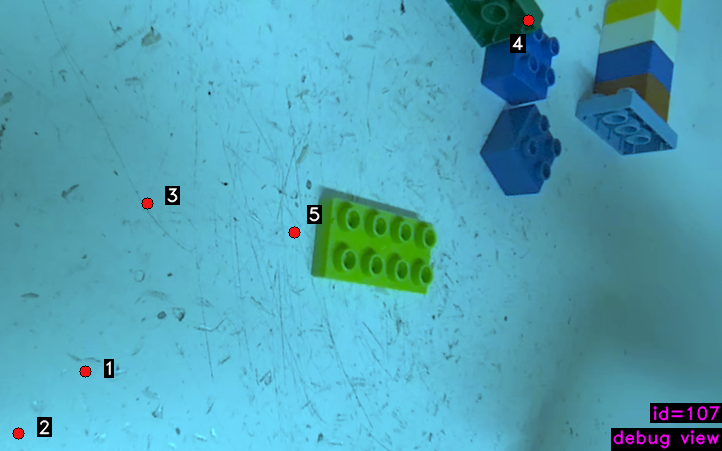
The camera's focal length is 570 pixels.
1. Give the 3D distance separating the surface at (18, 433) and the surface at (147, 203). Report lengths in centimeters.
8.1 cm.
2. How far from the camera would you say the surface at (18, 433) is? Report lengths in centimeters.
15.7 cm.
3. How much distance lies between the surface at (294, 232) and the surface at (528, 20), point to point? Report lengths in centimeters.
16.2 cm.
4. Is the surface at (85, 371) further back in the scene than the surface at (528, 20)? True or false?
False.
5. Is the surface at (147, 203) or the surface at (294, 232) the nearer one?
The surface at (147, 203).
